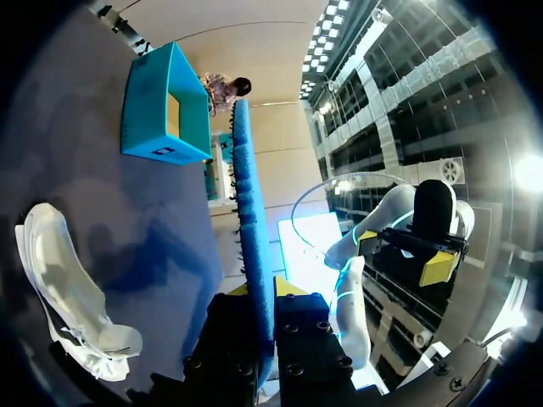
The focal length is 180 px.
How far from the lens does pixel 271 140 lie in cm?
246.1

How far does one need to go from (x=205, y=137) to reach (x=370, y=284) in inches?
267.33

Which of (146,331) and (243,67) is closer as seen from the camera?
(146,331)

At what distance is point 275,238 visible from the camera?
222.8 centimetres

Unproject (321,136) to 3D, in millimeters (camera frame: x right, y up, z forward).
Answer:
(2145, 2914, 6753)

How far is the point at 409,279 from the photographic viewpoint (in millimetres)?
3609

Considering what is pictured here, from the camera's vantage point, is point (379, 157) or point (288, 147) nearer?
point (288, 147)

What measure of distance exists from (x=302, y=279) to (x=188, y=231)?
4.259 ft

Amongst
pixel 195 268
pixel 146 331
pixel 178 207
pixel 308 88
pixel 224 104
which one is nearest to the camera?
pixel 146 331

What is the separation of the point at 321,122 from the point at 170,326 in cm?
784.3

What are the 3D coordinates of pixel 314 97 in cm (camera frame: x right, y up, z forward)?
(193.5, 477.2, 656.7)

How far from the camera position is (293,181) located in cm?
237.7

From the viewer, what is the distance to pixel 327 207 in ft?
7.680

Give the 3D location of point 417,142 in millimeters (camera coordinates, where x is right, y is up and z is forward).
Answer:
(3567, 1566, 3004)

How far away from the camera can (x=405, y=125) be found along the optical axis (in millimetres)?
3219

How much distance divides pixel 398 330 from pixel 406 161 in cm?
520.6

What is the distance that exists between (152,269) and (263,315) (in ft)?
1.521

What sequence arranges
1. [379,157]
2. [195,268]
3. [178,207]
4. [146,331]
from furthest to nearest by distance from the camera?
[379,157] → [195,268] → [178,207] → [146,331]

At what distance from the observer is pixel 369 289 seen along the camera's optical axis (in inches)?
210.65

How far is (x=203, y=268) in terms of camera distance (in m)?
0.755

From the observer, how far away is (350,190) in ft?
20.265

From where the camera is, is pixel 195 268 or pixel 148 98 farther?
pixel 195 268

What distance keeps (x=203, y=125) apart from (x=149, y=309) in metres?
0.671
